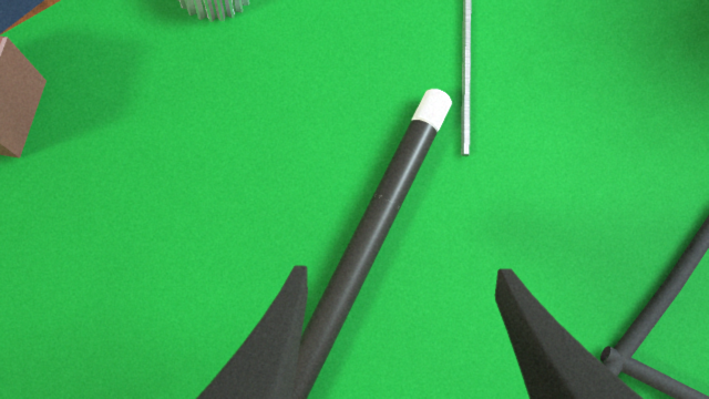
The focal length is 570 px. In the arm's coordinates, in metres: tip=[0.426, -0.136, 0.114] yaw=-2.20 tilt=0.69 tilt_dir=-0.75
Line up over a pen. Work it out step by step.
Pen: at (367, 241)
Going straight down, the gripper lands at: (373, 304)
Gap right in the image ≈ -0.004 m
Gap up in the image ≈ 0.019 m
Image right, in the arm's axes = (cos(yaw), sin(yaw)) = (cos(-2.20), sin(-2.20)) = (-0.589, -0.808)
Image up, in the arm's axes = (-sin(yaw), cos(yaw)) = (0.808, -0.589)
Move = gap right · image right + gap up · image up = -0.004 · (-0.589, -0.808) + 0.019 · (0.808, -0.589) = (0.018, -0.008) m
Target = tip + move = (0.426, -0.136) + (0.018, -0.008) = (0.444, -0.144) m
Distance to move = √(0.018² + (-0.008)²) = 0.01970 m
Lined up before moving (within 0.02 m)? 0.01970 < 0.02, so yes
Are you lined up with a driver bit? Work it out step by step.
Driver bit: at (465, 79)
Going straight down, the gripper lands at: (373, 304)
Gap right in the image ≈ 0.034 m
Gap up in the image ≈ 0.083 m
Image right, in the arm's axes = (cos(yaw), sin(yaw)) = (cos(-2.20), sin(-2.20)) = (-0.589, -0.808)
Image up, in the arm's axes = (-sin(yaw), cos(yaw)) = (0.808, -0.589)
Move = gap right · image right + gap up · image up = 0.034 · (-0.589, -0.808) + 0.083 · (0.808, -0.589) = (0.047, -0.076) m
Target = tip + move = (0.426, -0.136) + (0.047, -0.076) = (0.473, -0.212) m
Distance to move = √(0.047² + (-0.076)²) = 0.089 m
Lined up (within 0.02 m)? 0.089 ≥ 0.02, so no
